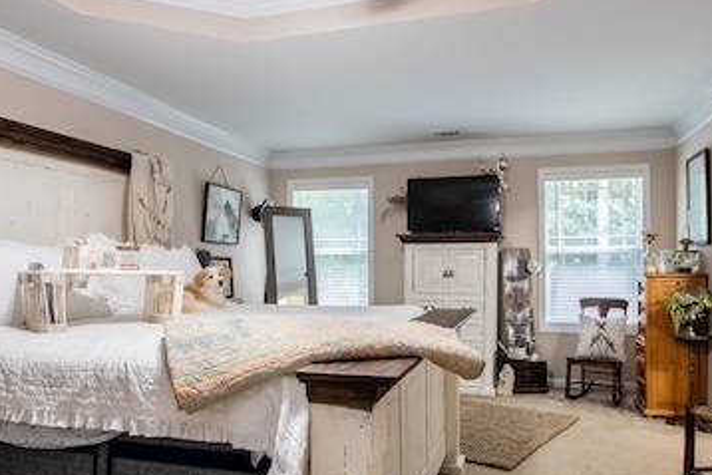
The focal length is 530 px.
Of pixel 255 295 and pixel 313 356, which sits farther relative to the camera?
pixel 255 295

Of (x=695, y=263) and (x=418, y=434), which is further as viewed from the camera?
(x=695, y=263)

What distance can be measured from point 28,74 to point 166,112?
1.20 metres

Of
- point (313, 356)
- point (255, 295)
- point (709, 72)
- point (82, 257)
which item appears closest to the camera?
point (313, 356)

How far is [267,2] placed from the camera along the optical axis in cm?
289

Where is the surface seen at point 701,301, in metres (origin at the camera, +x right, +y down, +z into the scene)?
(2.44, 0.46, 3.81)

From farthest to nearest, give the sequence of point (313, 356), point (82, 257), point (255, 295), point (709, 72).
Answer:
point (255, 295) > point (709, 72) > point (82, 257) > point (313, 356)

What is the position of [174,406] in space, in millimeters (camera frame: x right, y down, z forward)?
(-479, 445, 1362)

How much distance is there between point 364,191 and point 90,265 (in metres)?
4.07

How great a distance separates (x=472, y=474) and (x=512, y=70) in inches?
98.3

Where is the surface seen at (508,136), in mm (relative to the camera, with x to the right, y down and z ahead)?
(1503, -998, 5357)

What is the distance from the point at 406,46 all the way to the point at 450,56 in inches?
12.7

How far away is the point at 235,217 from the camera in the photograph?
521 cm

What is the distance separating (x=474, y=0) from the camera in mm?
2658

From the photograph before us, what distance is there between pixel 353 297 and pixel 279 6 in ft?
12.0

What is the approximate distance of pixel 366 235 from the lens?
5.92 meters

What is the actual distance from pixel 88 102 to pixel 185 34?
3.40 ft

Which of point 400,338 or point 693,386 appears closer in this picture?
point 400,338

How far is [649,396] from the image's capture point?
4.08 metres

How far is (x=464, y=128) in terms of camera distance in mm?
5017

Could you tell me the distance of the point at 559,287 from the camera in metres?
5.33

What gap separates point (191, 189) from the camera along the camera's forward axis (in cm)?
458

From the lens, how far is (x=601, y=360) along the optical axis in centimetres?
469
